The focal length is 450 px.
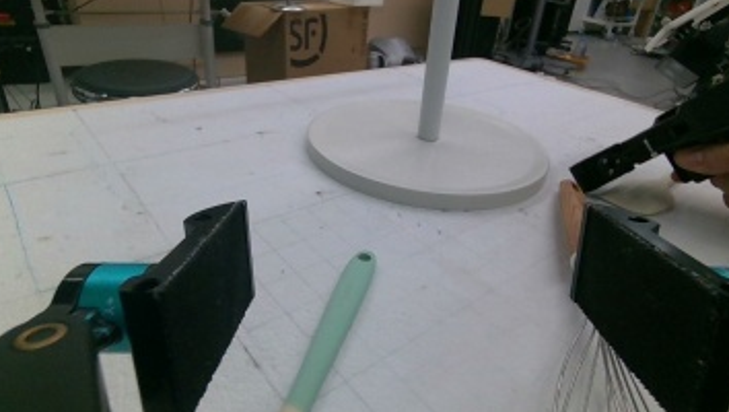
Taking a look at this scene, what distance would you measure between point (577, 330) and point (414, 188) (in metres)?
0.137

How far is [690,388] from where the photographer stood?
0.224 feet

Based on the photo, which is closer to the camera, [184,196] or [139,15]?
[184,196]

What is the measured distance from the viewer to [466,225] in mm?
297

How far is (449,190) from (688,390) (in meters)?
0.246

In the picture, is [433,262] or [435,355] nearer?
[435,355]

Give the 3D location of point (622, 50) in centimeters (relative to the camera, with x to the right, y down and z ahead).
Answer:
(244.9, -147.3, 417.3)

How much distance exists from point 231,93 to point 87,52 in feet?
5.168

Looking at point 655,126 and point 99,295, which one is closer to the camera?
point 99,295

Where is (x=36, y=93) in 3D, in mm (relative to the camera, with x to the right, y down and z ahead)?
(-1560, -533, 2131)

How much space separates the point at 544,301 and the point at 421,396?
96 mm

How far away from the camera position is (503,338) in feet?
0.694

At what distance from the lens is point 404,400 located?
17.9 cm

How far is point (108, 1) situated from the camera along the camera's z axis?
1.962 m

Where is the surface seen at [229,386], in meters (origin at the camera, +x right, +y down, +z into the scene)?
(-0.054, 0.072, 0.179)

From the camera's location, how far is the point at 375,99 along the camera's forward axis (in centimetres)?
47.2

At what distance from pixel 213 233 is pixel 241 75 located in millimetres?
2794

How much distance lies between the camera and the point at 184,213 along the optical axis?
282 millimetres

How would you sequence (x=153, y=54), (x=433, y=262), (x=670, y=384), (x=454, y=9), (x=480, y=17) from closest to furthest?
(x=670, y=384), (x=433, y=262), (x=454, y=9), (x=153, y=54), (x=480, y=17)

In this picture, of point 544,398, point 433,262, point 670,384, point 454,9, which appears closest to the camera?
point 670,384

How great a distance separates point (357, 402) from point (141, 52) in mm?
1999

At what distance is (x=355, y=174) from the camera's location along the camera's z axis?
323 millimetres

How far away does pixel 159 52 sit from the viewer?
73.43 inches
